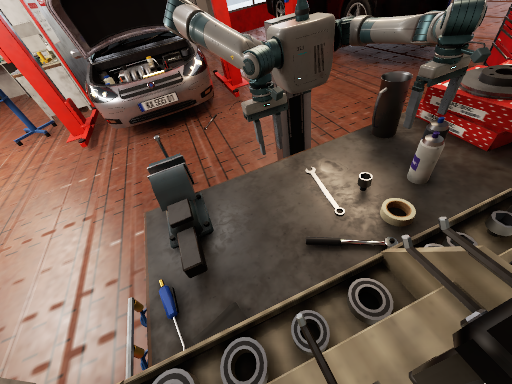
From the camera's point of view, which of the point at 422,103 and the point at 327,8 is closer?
the point at 422,103

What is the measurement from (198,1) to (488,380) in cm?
923.7

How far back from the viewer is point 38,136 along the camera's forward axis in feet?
13.875

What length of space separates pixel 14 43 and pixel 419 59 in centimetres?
594.2

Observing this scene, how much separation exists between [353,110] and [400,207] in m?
2.645

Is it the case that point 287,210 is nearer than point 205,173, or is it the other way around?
point 287,210

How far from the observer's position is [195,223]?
0.719m

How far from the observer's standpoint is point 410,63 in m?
3.743

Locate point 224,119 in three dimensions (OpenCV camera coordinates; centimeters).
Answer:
(-47.3, -108.8, 343.1)

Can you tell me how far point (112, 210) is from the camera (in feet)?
7.765

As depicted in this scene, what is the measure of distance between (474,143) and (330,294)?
0.914 m

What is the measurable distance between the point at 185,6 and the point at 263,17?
9298 millimetres

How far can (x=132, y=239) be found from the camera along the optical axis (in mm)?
2036

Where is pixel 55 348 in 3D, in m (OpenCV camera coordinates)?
(-1.298, 1.013, 1.480)

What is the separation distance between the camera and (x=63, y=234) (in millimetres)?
2233

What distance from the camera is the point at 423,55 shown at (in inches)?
153.08

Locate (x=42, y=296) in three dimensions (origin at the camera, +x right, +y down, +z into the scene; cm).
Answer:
(-165.7, 81.1, 177.4)

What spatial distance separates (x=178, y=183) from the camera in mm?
774

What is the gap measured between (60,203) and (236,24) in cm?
807.5

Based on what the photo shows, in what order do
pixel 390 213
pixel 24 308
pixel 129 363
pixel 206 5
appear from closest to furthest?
pixel 129 363
pixel 390 213
pixel 24 308
pixel 206 5

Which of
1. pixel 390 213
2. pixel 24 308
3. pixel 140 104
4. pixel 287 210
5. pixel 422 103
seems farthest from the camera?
pixel 140 104

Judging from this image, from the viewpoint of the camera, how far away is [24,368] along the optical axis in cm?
142.6

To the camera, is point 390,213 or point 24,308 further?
point 24,308
